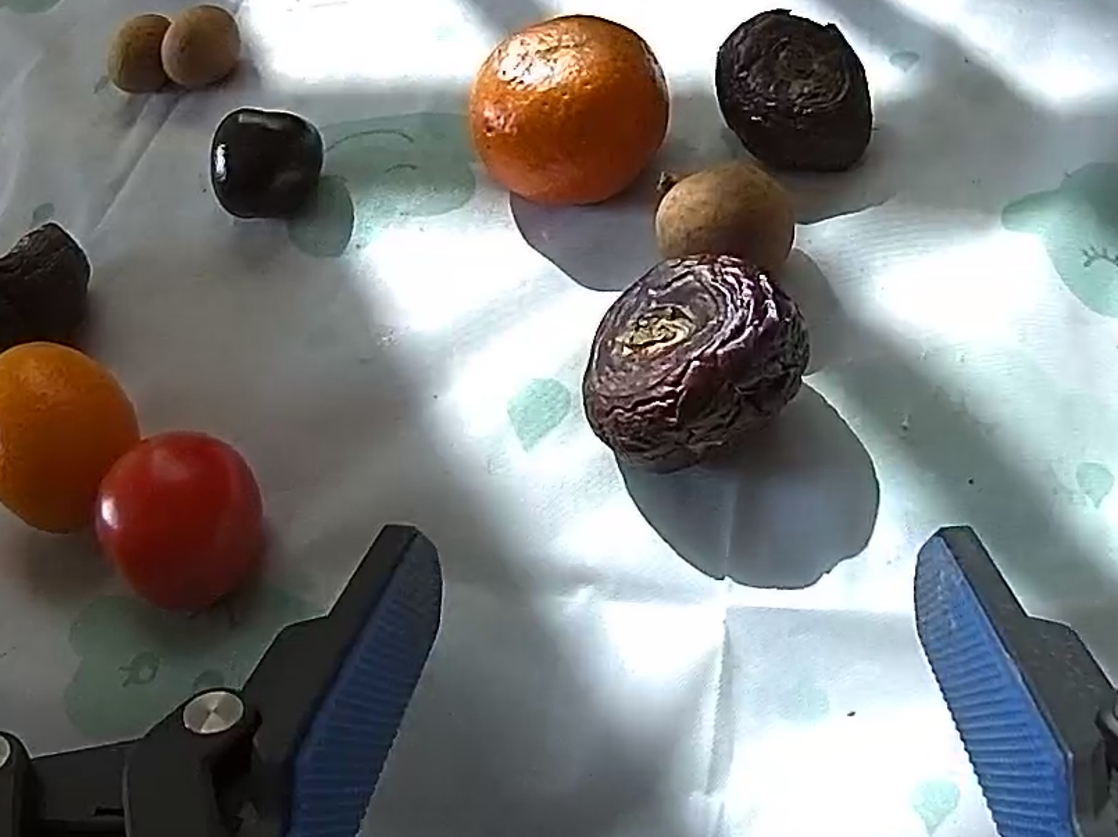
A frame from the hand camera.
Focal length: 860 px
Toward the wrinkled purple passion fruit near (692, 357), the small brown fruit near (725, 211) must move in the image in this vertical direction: down.
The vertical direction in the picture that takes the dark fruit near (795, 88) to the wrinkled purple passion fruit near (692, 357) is down.
